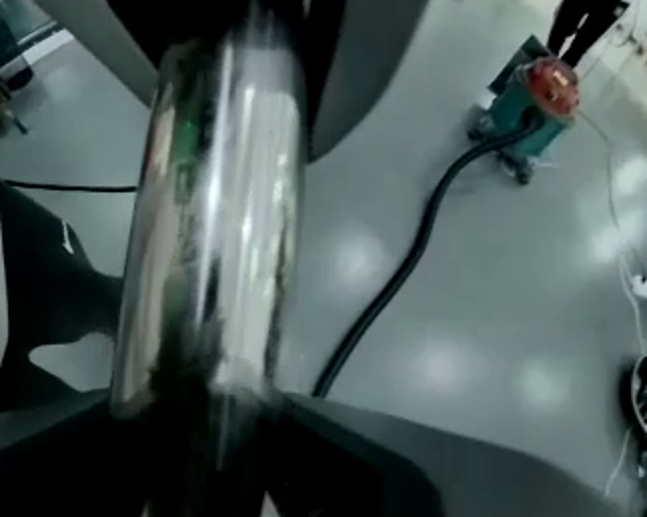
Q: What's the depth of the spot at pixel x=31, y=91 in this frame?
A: 1.020m
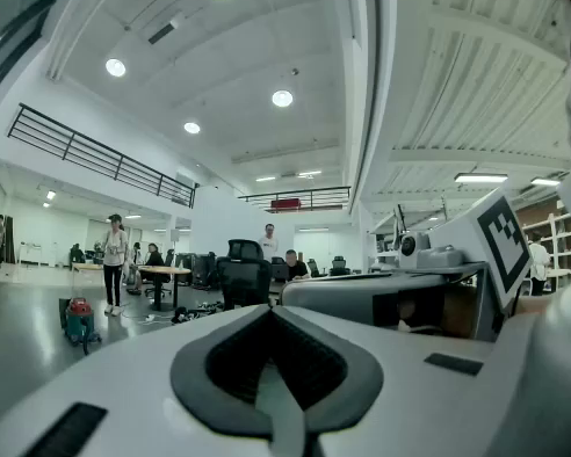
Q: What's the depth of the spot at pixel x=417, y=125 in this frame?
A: 1.789m
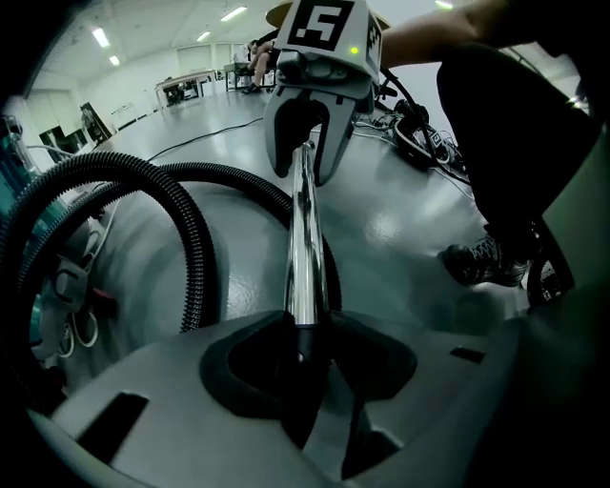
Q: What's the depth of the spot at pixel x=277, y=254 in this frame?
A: 0.218m
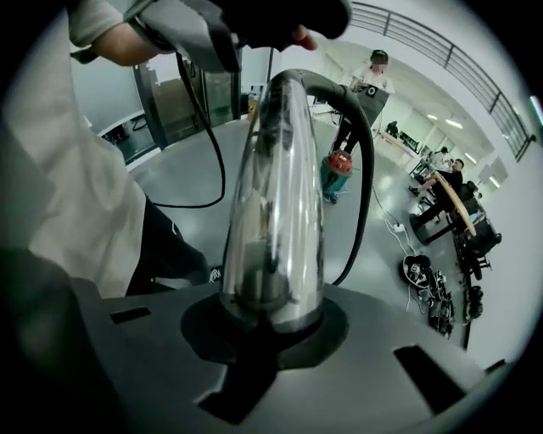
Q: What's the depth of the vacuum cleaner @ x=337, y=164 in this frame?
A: 1.053m
